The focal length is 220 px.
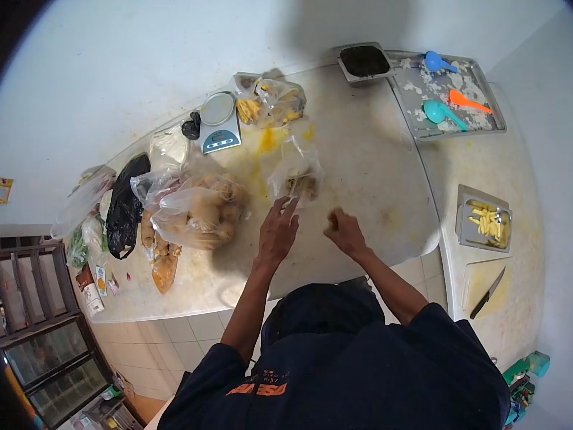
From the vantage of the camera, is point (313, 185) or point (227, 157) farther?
point (227, 157)

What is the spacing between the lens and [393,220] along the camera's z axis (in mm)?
638

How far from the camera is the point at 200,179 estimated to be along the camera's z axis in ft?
2.160

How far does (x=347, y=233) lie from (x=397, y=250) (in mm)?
240

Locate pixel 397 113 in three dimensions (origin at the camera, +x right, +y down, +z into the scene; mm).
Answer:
(380, -363, 646)

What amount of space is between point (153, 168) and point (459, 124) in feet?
3.807

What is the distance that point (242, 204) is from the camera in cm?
69.3

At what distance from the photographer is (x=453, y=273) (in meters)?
0.609

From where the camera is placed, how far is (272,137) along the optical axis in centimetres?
71.2

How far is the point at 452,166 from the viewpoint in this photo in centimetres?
62.9

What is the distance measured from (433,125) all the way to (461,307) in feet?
2.314

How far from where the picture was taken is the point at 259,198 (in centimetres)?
71.4

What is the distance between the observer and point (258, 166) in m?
0.717

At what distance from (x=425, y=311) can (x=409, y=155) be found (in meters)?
0.525

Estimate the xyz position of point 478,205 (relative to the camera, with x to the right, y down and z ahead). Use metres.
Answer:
(0.728, -0.046, 0.605)

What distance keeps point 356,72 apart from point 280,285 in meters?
0.769

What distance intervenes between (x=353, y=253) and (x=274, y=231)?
0.669 feet

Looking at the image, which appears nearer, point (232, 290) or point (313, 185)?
point (313, 185)

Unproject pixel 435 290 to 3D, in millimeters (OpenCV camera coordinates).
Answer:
(1094, 562, 1294)

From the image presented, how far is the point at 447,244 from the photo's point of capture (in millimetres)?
616
